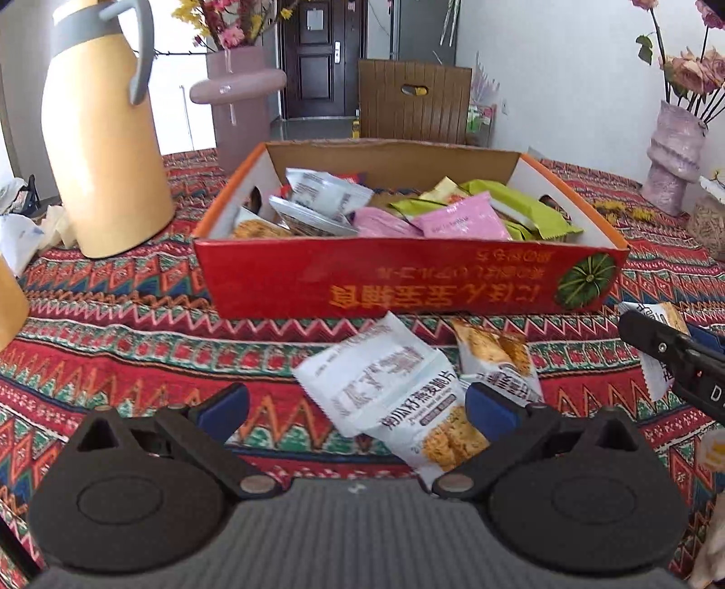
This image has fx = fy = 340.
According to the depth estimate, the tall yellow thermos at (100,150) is 24.1 cm from the camera.
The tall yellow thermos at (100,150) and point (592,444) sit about 40.9 cm from each other.
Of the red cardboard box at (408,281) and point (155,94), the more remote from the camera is point (155,94).
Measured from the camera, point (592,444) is 6.5 cm away.
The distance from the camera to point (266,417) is 18.2 cm.
